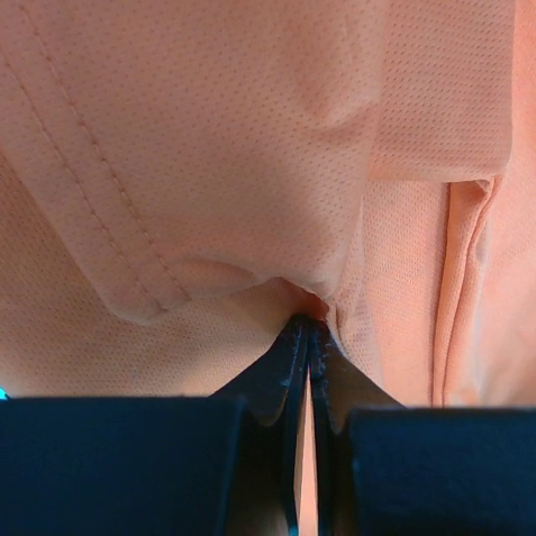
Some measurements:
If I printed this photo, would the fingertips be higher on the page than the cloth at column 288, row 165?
no
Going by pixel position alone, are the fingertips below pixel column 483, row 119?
yes
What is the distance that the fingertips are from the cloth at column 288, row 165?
7.1 centimeters
